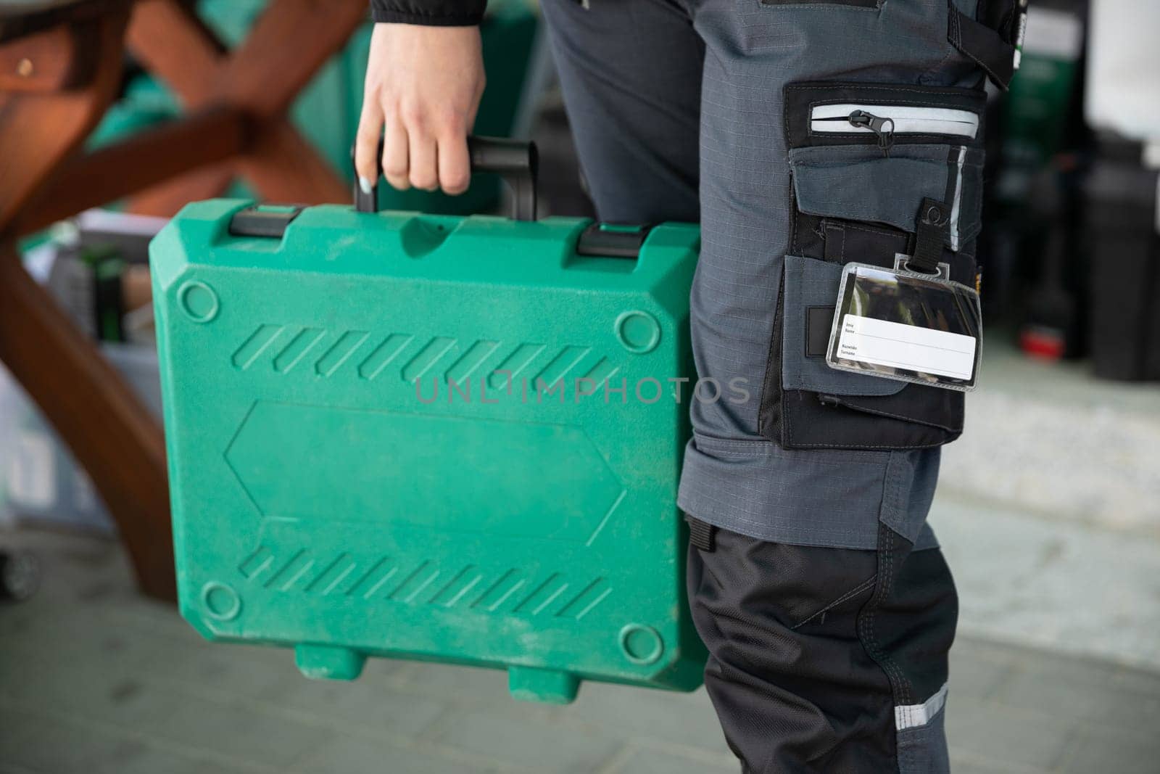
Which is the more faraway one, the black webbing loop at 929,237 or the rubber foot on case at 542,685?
rubber foot on case

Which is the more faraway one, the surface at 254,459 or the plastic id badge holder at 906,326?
surface at 254,459

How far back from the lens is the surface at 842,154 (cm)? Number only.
118.3

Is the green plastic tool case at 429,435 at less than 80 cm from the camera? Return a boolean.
False

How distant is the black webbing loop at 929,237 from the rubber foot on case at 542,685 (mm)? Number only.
441

